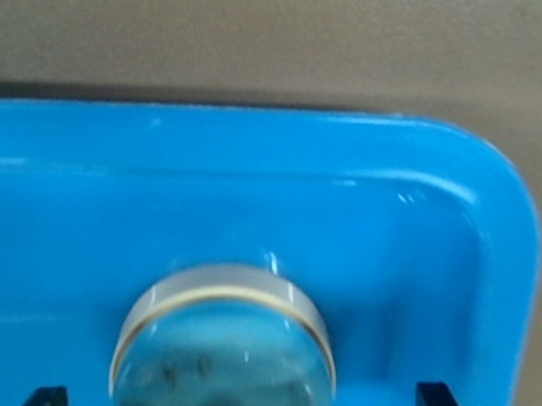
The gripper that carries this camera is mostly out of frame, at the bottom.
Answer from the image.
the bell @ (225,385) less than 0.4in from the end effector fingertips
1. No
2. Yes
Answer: 1.
